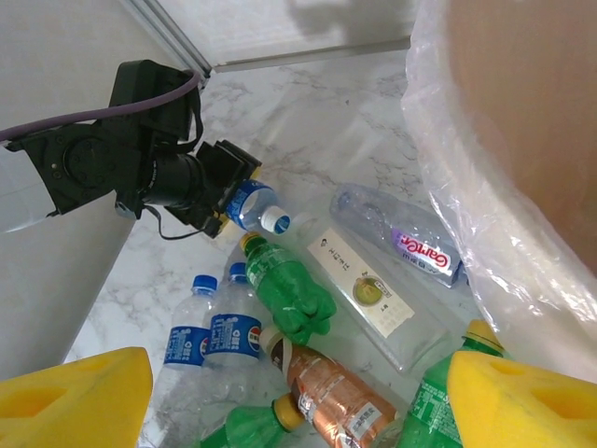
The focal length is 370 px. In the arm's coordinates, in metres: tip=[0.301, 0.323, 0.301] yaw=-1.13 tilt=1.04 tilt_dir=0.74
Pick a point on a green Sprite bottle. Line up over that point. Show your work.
Green Sprite bottle: at (430, 425)
Where the gripper would land: (440, 417)
Error right in the picture ≈ -0.009 m
Error up in the picture ≈ -0.005 m
Picture right, in the arm's axes = (cos(yaw), sin(yaw)) = (cos(-1.13), sin(-1.13)) = (0.427, -0.904)
Picture up, in the arm's axes = (-sin(yaw), cos(yaw)) = (0.904, 0.427)
Move = error right × picture right + error up × picture up = -0.009 × (0.427, -0.904) + (-0.005) × (0.904, 0.427) = (-0.008, 0.006) m
New position = tip + move = (0.301, 0.323) + (-0.008, 0.006) = (0.293, 0.329) m
Length of the move = √((-0.008)² + 0.006²) = 0.010 m
Lined up already (within 0.02 m)? 0.010 < 0.02, so yes
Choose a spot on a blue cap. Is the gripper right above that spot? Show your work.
Blue cap: at (206, 282)
Where the gripper would land: (440, 417)
Error right in the picture ≈ -0.255 m
Error up in the picture ≈ 0.159 m
Picture right, in the arm's axes = (cos(yaw), sin(yaw)) = (cos(-1.13), sin(-1.13)) = (0.427, -0.904)
Picture up, in the arm's axes = (-sin(yaw), cos(yaw)) = (0.904, 0.427)
Move = error right × picture right + error up × picture up = -0.255 × (0.427, -0.904) + 0.159 × (0.904, 0.427) = (0.035, 0.298) m
New position = tip + move = (0.301, 0.323) + (0.035, 0.298) = (0.336, 0.621) m
Length of the move = √(0.035² + 0.298²) = 0.300 m
Lined up (within 0.02 m)? 0.300 ≥ 0.02, so no
